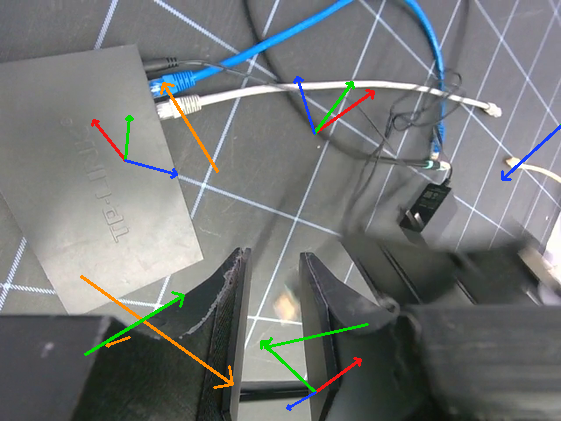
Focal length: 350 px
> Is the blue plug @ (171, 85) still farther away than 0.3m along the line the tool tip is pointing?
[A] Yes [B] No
[B] No
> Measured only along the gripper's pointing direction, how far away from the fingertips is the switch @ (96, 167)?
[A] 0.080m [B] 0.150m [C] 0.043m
[A] 0.080m
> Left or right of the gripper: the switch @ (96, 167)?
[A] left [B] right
[A] left
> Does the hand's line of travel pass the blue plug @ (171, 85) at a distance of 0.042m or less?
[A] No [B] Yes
[A] No
